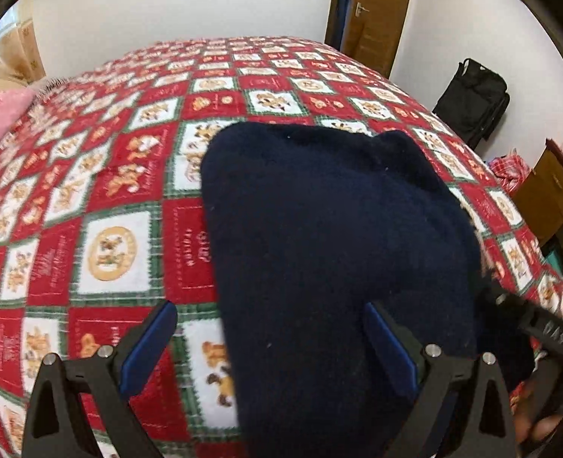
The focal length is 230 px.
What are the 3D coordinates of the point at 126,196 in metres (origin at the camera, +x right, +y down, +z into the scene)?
(-0.155, -0.034, 0.192)

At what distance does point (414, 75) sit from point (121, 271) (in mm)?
2776

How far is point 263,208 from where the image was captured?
137mm

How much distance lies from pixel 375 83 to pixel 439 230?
0.532m

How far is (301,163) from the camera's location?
0.541 feet

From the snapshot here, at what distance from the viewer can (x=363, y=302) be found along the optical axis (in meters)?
0.107

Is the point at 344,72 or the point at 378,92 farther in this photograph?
the point at 344,72

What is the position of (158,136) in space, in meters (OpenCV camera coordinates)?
(-0.157, -0.122, 0.251)

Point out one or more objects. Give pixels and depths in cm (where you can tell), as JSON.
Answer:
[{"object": "wooden door", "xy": [373, 18]}, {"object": "brown cabinet", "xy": [550, 195]}, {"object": "black bag", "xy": [474, 97]}, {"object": "folded navy knit sweater", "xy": [331, 244], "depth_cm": 12.0}]

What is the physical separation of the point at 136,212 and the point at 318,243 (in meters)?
0.166

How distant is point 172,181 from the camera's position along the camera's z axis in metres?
0.208

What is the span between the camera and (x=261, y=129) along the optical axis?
0.177 metres

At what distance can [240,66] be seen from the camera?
451 mm

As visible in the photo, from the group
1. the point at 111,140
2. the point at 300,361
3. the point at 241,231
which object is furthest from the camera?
the point at 111,140

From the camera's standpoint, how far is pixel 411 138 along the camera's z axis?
7.32 inches

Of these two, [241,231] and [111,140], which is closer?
[241,231]

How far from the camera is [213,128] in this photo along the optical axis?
267mm

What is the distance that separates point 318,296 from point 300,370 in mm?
36
